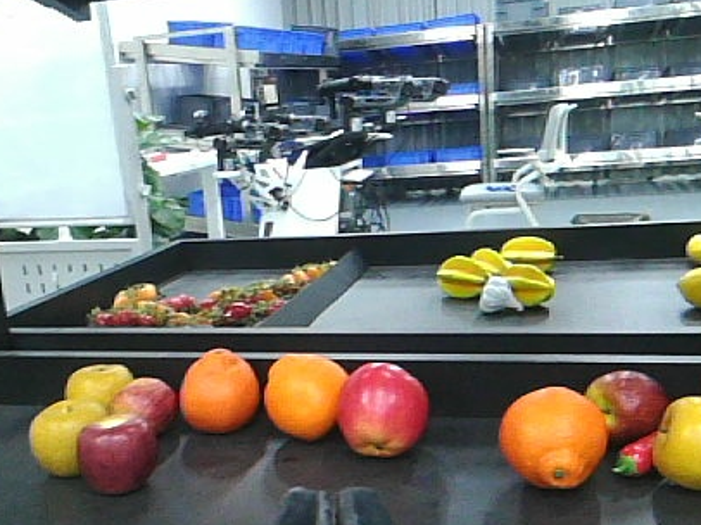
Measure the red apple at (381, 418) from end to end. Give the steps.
Physical span ≈ 9.7 cm
Edge pixels: (376, 456), (390, 362)
Apparent span = √((390 - 376)² + (456 - 362)²) = 95 px
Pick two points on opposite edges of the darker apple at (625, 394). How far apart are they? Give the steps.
Physical span ≈ 6.7 cm
Edge pixels: (614, 372), (646, 433)
Apparent span = √((646 - 614)² + (433 - 372)²) = 69 px
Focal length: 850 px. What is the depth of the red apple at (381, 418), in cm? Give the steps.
Depth = focal length × physical span / apparent span = 850 × 9.7 / 95 = 86.8 cm
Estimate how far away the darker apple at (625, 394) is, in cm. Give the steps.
Depth = focal length × physical span / apparent span = 850 × 6.7 / 69 = 82.5 cm
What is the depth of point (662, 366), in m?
0.894
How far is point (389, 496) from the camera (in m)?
0.797
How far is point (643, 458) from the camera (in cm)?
78.3
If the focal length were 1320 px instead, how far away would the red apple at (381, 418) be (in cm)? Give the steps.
Depth = focal length × physical span / apparent span = 1320 × 9.7 / 95 = 134.8 cm
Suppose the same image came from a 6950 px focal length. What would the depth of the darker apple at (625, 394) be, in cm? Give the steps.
Depth = focal length × physical span / apparent span = 6950 × 6.7 / 69 = 674.9 cm
